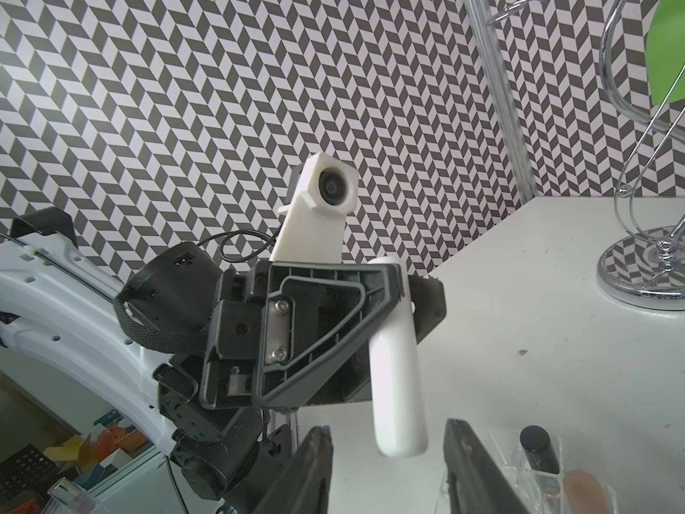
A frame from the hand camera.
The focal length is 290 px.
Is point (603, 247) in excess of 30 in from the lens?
No.
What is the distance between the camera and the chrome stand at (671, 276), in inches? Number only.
11.4
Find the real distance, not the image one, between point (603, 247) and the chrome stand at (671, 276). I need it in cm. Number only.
12.9
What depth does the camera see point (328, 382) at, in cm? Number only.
14.6
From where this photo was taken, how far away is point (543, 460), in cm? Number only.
18.1
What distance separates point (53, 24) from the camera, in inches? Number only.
18.6
